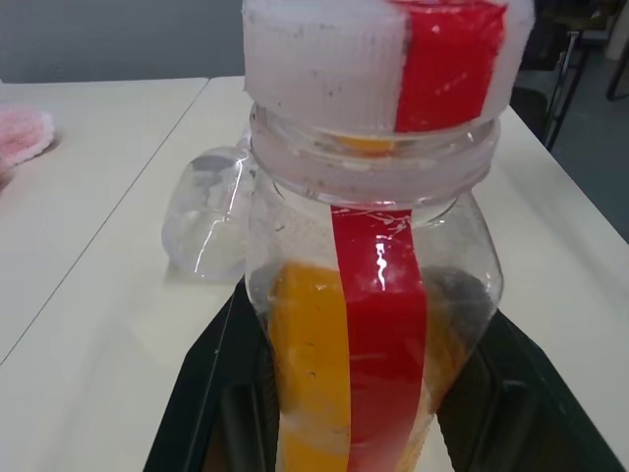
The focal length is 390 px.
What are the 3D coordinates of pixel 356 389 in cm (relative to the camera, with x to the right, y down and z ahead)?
(0.6, 2.5, 6.3)

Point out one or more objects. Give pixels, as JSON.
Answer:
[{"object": "wine glass", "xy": [208, 224]}]

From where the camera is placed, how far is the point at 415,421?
7.0cm

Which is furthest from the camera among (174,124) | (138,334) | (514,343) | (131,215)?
(174,124)

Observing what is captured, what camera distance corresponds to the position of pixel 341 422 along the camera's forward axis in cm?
6.8

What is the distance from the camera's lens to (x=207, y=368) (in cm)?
6.1

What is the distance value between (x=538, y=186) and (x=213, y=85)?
0.461 meters

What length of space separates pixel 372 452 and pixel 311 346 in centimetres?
2.9

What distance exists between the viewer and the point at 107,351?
233 millimetres

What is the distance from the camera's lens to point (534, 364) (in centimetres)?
6.4

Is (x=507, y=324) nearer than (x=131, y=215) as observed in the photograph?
Yes

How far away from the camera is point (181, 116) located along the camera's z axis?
49.4 cm

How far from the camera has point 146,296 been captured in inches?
10.39

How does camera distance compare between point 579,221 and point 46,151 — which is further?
point 46,151

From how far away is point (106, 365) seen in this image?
0.225 m

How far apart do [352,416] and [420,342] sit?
0.064ft

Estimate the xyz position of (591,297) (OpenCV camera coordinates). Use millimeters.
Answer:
(170, 40, 241)
